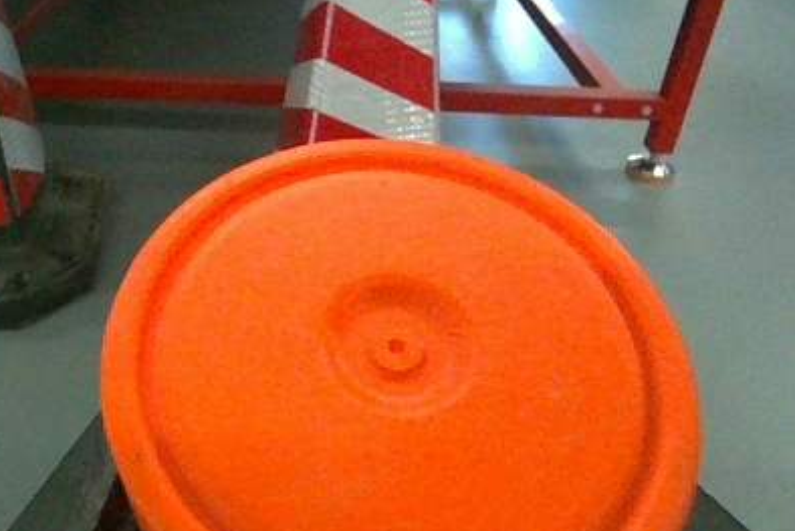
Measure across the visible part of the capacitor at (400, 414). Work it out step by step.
Physical size ≈ 4.7 cm
Edges: (101, 414), (699, 414)
Size in pixels = 699 − 101 = 598 px
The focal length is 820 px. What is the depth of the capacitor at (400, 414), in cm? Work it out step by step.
Depth = focal length × physical size ÷ size in pixels = 820 × 4.7 ÷ 598 = 6.4 cm
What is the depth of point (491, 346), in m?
0.065
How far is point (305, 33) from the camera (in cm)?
102.1
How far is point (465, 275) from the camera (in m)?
0.066
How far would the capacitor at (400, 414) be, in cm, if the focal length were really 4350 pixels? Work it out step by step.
Depth = focal length × physical size ÷ size in pixels = 4350 × 4.7 ÷ 598 = 34.2 cm
